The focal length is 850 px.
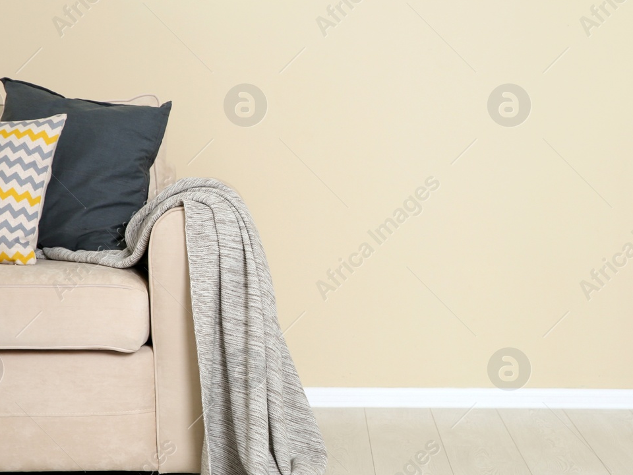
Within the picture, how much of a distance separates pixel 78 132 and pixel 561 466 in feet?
5.26

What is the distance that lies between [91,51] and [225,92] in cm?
45

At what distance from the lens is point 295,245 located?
2.82 meters

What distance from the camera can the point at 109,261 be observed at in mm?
2156

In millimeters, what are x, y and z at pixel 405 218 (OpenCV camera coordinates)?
(299, -65, 2810)

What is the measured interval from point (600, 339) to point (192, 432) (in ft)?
4.81

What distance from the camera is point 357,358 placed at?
9.31 feet

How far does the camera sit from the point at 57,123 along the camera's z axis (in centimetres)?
229

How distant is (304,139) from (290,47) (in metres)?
0.30

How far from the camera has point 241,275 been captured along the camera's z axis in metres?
2.05

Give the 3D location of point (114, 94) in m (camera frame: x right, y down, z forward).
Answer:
(-0.66, -0.47, 2.83)

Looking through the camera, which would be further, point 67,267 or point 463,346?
point 463,346

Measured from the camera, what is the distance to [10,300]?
199 cm

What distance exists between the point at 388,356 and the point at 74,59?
4.66ft

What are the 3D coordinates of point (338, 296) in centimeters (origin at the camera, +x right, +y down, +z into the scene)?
(7, 20, 283)

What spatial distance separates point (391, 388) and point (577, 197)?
896mm

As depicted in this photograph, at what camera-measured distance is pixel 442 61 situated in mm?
2759

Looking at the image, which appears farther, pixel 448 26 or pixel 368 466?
pixel 448 26

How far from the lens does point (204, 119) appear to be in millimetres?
2812

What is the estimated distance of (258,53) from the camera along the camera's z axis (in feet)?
9.14

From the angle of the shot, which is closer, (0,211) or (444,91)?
(0,211)
